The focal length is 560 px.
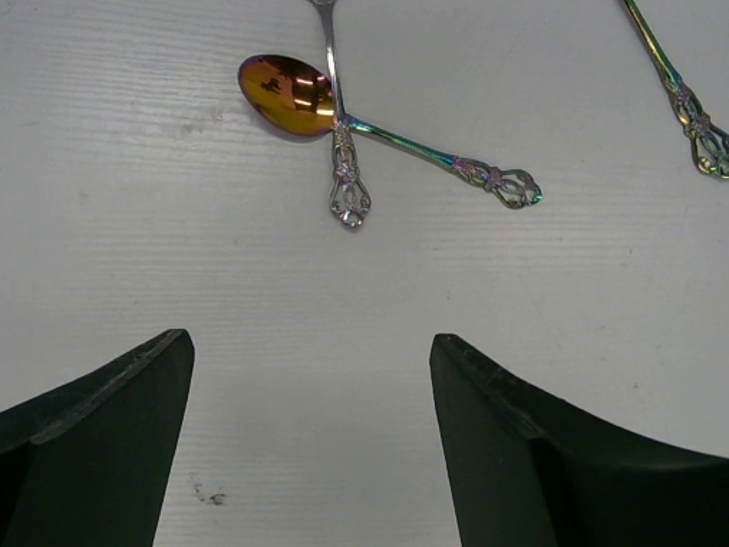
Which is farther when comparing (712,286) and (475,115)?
(712,286)

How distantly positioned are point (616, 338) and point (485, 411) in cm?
23.9

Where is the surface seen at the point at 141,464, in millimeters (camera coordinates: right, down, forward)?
(-45, 39, 110)

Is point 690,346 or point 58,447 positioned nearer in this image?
point 58,447

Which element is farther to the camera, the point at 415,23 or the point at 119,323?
the point at 415,23

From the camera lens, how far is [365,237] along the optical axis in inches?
11.19

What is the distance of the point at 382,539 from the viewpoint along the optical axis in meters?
0.291

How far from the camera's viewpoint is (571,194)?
30.3cm

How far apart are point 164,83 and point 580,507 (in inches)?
10.30

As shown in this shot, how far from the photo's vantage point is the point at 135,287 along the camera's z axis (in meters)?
0.265

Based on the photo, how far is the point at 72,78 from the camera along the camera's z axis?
25.7 cm

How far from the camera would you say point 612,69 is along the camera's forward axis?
305 mm

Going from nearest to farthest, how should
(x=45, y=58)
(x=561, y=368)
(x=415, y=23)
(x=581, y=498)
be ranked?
(x=581, y=498) < (x=45, y=58) < (x=415, y=23) < (x=561, y=368)

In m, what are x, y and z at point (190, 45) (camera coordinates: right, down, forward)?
(-0.084, -0.110, 0.266)

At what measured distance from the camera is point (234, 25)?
0.884 feet

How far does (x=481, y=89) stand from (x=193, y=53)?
0.145 metres

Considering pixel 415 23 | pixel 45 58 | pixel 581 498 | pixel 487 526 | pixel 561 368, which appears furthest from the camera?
pixel 561 368

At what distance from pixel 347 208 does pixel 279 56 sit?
0.078 meters

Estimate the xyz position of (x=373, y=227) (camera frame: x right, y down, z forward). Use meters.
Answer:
(0.004, -0.023, 0.285)

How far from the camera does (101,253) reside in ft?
0.858

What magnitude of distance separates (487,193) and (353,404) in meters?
0.129

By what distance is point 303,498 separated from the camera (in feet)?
0.928

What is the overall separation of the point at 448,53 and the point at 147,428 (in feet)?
0.799
